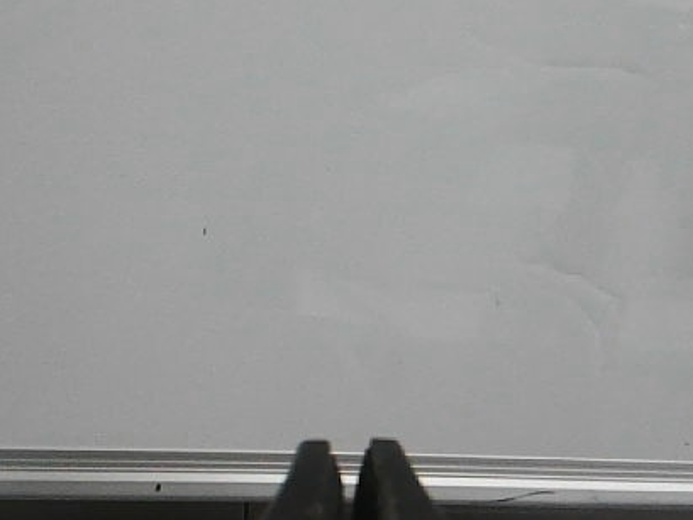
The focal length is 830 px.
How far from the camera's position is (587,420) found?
0.294 metres

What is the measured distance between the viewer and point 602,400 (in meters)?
0.292

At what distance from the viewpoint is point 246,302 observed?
0.269 meters

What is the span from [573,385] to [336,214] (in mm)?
104

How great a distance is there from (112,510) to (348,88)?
0.545 feet

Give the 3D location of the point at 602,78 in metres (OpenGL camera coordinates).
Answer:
(0.077, 0.055, -0.254)

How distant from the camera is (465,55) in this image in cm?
24.8

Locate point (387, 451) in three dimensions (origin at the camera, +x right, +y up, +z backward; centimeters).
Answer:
(0.5, -2.5, -10.7)

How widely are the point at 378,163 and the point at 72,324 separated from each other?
110mm

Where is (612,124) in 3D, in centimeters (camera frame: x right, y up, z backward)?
(8.2, 4.2, -25.9)

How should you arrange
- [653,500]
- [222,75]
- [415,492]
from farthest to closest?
[653,500] > [222,75] > [415,492]

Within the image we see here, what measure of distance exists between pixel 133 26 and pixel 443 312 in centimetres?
13.0

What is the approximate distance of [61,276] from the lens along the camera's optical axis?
0.261 meters

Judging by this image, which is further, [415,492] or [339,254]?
[339,254]

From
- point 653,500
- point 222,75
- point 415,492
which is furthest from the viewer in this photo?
point 653,500

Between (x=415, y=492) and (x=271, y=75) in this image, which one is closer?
(x=415, y=492)

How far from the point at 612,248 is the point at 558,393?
0.180ft

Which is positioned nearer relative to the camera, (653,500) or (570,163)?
(570,163)

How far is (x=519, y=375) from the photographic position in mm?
286

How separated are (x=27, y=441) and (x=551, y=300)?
0.591 feet

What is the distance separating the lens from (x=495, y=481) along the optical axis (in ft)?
0.984

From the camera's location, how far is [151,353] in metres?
0.272

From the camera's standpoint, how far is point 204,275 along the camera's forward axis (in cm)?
26.4
